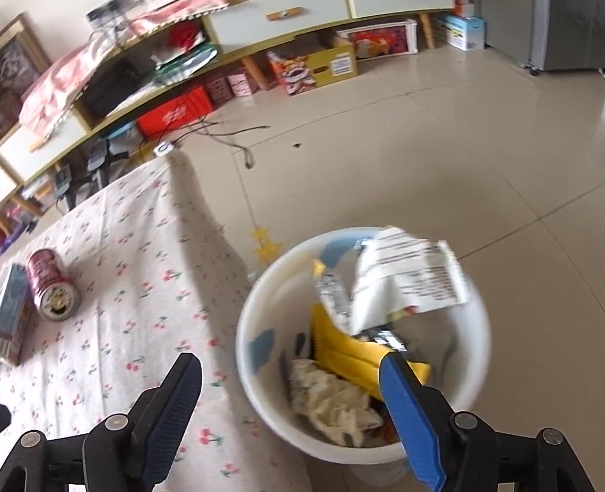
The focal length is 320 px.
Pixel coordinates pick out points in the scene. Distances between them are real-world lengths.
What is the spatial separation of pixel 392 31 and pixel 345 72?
0.313 m

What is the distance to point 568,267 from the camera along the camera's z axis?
1.625ft

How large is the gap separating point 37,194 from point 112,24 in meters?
0.747

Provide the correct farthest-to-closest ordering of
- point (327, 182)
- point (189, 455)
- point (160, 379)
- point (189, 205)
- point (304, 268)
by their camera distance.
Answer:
point (327, 182) > point (189, 205) > point (304, 268) > point (160, 379) > point (189, 455)

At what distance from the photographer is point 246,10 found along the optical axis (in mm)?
829

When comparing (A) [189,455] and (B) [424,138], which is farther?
(B) [424,138]

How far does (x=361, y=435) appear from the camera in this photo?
0.696 feet

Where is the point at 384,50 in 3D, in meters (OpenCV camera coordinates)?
(0.331, -0.796, 1.104)

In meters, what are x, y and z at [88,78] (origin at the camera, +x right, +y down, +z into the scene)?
(-0.679, -0.564, 0.773)

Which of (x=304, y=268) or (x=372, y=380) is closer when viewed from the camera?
(x=372, y=380)

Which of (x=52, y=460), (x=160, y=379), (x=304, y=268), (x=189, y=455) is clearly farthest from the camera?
(x=304, y=268)

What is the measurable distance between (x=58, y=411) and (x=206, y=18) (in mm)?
1073

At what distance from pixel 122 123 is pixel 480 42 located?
60.22 inches

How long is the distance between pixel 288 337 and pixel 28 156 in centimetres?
123.4

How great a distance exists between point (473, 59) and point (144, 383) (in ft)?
4.854

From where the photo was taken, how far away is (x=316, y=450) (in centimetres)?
17.3

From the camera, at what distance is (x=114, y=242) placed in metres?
0.318

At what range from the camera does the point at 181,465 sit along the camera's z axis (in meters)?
0.176

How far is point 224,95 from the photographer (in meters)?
1.124

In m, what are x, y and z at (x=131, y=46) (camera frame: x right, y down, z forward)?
(-0.529, -0.651, 0.778)

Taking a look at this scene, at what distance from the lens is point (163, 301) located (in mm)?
263

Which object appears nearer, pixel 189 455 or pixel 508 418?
pixel 189 455

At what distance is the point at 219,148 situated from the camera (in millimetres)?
949
